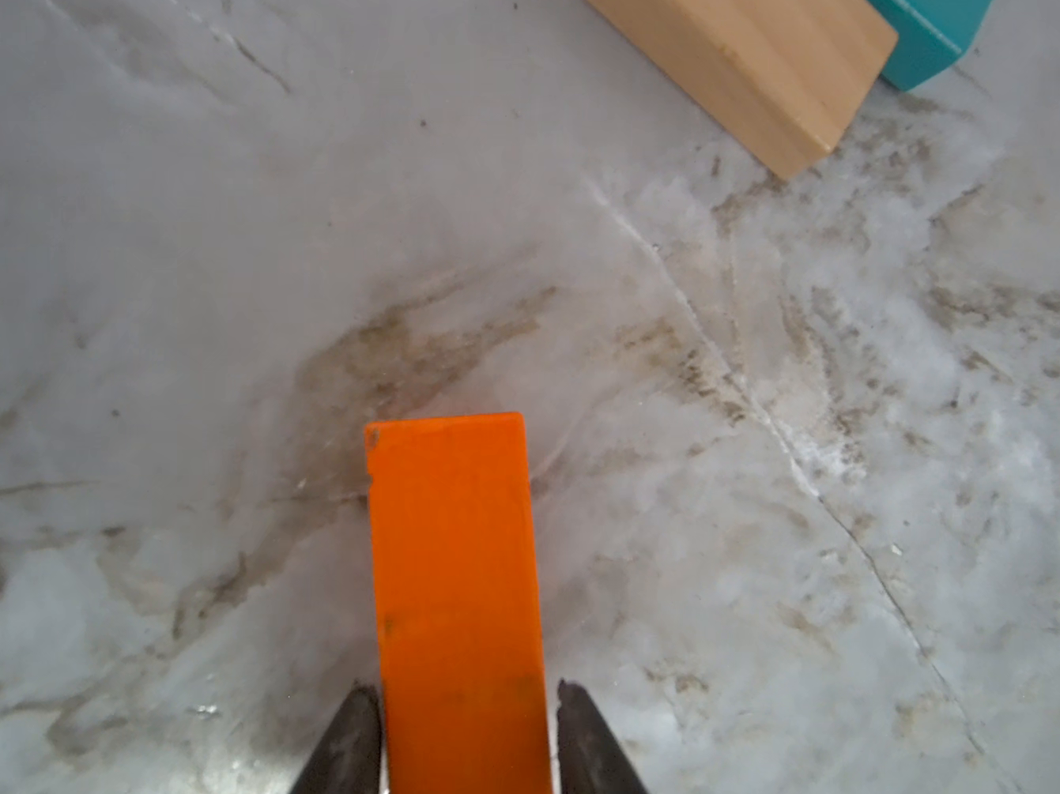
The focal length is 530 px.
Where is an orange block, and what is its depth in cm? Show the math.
Position in the image: (457, 716)
Edge pixels: (380, 651), (541, 638)
Span in the image = sqrt((541 - 380)**2 + (651 - 638)**2) = 162 px
Actual span ~ 2.6 cm
Depth = focal length * actual span / span in the image = 530 * 2.6 / 162 = 8.5 cm
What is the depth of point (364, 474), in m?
0.106
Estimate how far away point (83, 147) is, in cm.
9.6
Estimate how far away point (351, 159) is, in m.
0.104
